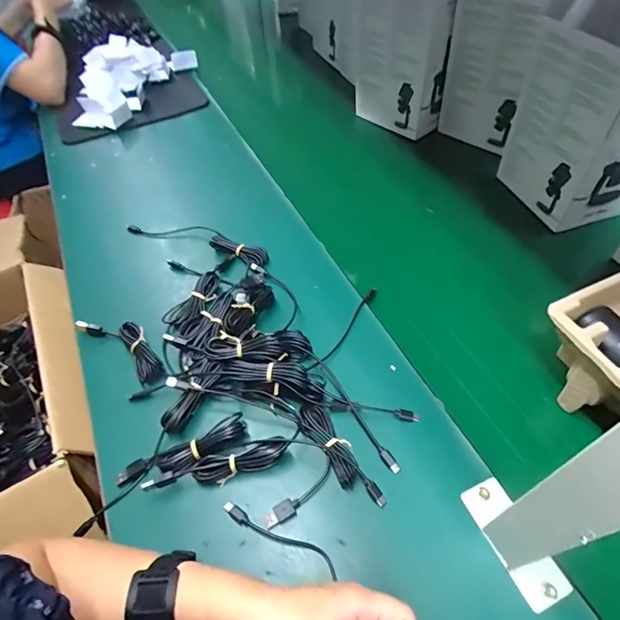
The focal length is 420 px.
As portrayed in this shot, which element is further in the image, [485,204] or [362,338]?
[485,204]

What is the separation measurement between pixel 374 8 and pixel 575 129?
35.4 cm

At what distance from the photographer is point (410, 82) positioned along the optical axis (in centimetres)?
69.5

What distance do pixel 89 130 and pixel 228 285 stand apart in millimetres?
530

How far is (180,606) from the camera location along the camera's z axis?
0.994 ft

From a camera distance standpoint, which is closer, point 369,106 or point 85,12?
point 369,106

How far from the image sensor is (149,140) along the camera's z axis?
0.83m

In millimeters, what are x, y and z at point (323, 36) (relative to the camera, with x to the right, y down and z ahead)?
(30, -600, 929)

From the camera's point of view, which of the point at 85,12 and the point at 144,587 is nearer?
the point at 144,587

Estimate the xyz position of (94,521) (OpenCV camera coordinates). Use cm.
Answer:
(-20.7, 20.4, 40.8)

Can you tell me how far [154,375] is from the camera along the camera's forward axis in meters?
0.48

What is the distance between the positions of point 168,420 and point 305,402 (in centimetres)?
14.5

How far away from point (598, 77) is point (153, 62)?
2.704 ft

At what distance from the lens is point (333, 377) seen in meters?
0.48

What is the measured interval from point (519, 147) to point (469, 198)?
104 mm

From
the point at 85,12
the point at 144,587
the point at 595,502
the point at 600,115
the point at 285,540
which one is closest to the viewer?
the point at 595,502

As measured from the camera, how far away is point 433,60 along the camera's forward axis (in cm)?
66.3

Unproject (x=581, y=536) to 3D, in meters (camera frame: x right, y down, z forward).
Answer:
(0.161, 0.134, 0.251)

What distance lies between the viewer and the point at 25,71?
2.544 ft

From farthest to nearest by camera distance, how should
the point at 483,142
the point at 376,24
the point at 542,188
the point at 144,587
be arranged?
the point at 483,142 → the point at 376,24 → the point at 542,188 → the point at 144,587

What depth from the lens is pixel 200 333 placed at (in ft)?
1.65

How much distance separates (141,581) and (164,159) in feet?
2.51

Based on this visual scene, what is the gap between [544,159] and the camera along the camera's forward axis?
0.58 metres
